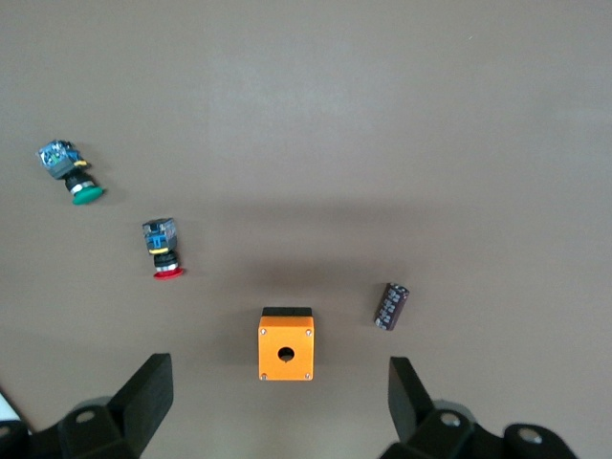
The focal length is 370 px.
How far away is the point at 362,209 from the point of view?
510 mm

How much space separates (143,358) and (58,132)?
33.7 cm

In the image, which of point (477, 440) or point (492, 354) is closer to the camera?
point (477, 440)

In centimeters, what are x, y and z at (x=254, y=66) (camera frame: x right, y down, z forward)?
(-6.7, -20.7, 46.5)

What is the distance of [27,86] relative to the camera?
1.516ft

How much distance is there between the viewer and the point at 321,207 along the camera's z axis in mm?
508

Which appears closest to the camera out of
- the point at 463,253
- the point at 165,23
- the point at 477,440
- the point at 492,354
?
the point at 477,440

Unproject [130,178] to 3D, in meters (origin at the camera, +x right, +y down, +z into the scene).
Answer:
(-0.237, -0.070, 0.492)

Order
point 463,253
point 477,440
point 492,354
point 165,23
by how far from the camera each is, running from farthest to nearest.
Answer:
point 492,354 → point 463,253 → point 165,23 → point 477,440

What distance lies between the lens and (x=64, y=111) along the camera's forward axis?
1.543ft

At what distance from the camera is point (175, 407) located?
57.4 cm

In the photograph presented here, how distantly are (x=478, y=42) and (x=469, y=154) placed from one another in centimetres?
14.0

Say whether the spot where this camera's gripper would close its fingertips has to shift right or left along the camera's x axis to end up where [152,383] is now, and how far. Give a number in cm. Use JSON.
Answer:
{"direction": "left", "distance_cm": 4.4}

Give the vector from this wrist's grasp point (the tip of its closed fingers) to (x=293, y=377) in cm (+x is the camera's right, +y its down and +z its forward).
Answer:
(-1.0, 13.6, 33.0)

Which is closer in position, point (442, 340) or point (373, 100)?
point (373, 100)

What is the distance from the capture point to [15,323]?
1.751 ft

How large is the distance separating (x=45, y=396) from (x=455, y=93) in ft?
2.430

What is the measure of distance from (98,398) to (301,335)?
13.70 inches

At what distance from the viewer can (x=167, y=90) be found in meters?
0.468

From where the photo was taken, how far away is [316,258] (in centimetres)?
52.4

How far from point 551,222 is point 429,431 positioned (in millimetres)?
529

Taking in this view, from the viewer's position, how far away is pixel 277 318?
50.3 cm

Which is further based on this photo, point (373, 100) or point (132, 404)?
point (373, 100)

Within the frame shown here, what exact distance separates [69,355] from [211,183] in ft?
1.124

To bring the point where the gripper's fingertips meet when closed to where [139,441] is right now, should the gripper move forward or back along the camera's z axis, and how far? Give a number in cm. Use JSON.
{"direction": "back", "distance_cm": 4.2}

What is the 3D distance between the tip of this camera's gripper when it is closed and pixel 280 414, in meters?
0.479

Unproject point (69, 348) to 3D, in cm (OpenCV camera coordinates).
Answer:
(-35.6, 17.5, 54.5)
